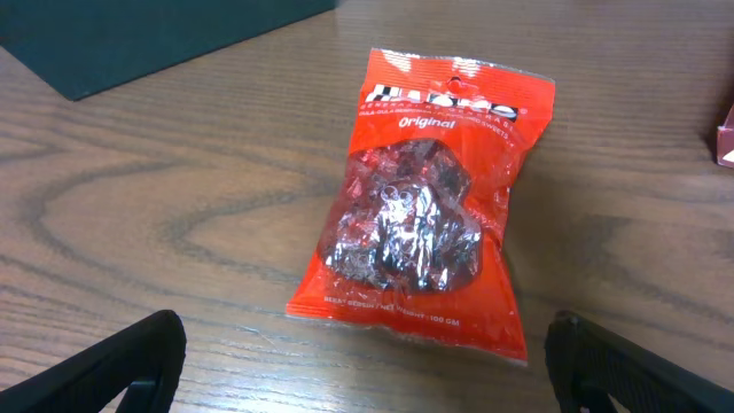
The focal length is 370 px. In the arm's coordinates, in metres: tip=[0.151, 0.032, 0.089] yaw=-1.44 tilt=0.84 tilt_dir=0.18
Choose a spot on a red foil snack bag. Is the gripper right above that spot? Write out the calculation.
Red foil snack bag: at (406, 274)
Spot straight below the gripper: (375, 354)
Gap right in the image ≈ 0.015 m
Gap up in the image ≈ 0.033 m
Image right, in the arm's axes = (cos(yaw), sin(yaw)) = (cos(-1.44), sin(-1.44)) = (0.130, -0.991)
Image up, in the arm's axes = (-sin(yaw), cos(yaw)) = (0.991, 0.130)
Move = gap right × image right + gap up × image up = 0.015 × (0.130, -0.991) + 0.033 × (0.991, 0.130) = (0.035, -0.011) m
Goal = tip + move = (0.151, 0.032) + (0.035, -0.011) = (0.186, 0.021) m
Distance to move = √(0.035² + (-0.011)²) = 0.037 m
Lined up (within 0.02 m)? 0.037 ≥ 0.02, so no
